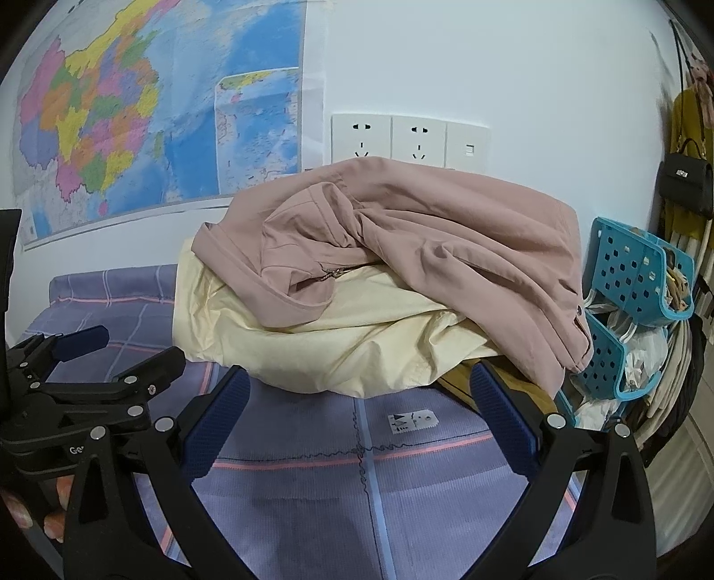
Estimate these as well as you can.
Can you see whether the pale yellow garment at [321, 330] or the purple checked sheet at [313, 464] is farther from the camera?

The pale yellow garment.

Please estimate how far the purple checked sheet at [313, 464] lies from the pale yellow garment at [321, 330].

11.9 cm.

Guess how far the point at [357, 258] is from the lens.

28.1 cm.

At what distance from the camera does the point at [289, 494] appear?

16.3 cm.

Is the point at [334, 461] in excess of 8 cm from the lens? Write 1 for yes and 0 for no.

1

